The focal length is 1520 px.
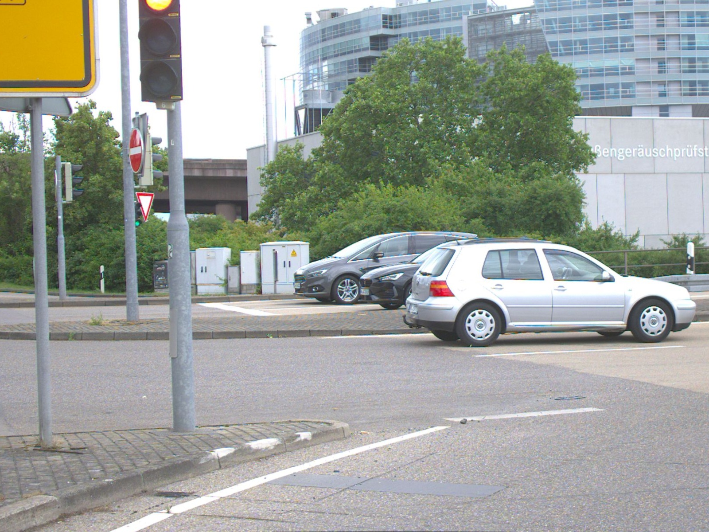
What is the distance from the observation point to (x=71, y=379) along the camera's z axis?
17.1 metres

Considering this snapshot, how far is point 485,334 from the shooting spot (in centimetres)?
2085

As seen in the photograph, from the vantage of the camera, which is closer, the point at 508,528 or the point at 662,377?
the point at 508,528

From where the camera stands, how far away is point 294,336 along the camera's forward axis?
23.5 m

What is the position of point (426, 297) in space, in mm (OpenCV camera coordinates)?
(978, 422, 20687)

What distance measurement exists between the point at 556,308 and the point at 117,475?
12.7m

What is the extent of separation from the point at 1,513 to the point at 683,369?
11240 millimetres

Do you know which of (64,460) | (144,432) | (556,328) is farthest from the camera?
(556,328)

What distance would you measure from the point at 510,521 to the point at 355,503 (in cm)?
101

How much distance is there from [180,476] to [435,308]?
11.7 metres

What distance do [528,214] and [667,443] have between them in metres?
43.0

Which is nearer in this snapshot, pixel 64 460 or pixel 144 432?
pixel 64 460

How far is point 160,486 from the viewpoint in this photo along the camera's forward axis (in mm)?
8933

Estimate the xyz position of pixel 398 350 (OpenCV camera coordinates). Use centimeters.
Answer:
(60, 114, 2061)

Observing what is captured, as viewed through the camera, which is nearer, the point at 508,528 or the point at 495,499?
the point at 508,528

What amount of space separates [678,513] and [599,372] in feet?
29.6

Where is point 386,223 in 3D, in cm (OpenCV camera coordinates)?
(107, -141, 5068)

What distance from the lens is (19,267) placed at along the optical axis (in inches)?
2449

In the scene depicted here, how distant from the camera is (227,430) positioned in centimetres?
1205

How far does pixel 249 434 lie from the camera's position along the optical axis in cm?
1126

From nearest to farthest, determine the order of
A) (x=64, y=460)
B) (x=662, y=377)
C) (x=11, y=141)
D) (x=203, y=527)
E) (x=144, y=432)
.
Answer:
(x=203, y=527), (x=64, y=460), (x=144, y=432), (x=662, y=377), (x=11, y=141)

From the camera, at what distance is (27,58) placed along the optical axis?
10146 millimetres

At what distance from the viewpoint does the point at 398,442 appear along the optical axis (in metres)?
11.5
